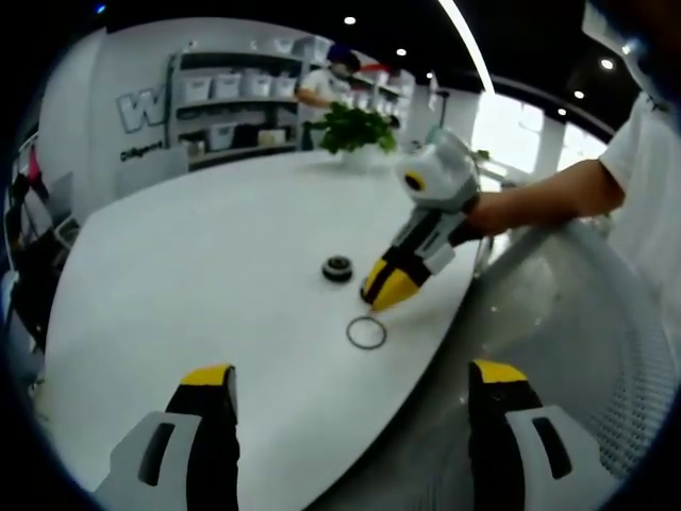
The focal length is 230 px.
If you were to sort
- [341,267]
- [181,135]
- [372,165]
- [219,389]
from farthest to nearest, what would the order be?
1. [181,135]
2. [372,165]
3. [341,267]
4. [219,389]

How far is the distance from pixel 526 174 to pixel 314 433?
530.2 centimetres

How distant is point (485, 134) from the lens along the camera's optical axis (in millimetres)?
3622

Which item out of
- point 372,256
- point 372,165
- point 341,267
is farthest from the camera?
point 372,165

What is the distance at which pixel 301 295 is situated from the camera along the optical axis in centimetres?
27.9

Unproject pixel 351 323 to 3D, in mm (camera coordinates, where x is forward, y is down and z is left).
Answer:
(249, 69, -5)

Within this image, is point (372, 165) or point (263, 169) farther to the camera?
point (372, 165)

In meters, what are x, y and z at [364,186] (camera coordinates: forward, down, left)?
(0.708, -0.244, -0.055)

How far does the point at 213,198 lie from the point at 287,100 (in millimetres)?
2087

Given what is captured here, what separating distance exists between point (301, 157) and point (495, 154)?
454.2 centimetres

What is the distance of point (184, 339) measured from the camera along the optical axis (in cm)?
19.5

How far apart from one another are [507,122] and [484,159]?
56.20 inches

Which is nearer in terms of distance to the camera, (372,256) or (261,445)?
(261,445)

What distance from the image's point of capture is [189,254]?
1.057 feet

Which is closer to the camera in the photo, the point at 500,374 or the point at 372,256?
the point at 500,374

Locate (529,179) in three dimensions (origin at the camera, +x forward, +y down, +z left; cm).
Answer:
(334.2, -171.0, -377.2)

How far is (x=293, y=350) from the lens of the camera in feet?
0.693

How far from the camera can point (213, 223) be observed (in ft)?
1.390

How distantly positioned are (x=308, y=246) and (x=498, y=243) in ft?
1.462

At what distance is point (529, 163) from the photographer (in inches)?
127.03

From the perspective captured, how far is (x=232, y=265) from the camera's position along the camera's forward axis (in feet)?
1.024

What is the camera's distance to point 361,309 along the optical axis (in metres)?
0.270

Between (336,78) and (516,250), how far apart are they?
173.7cm
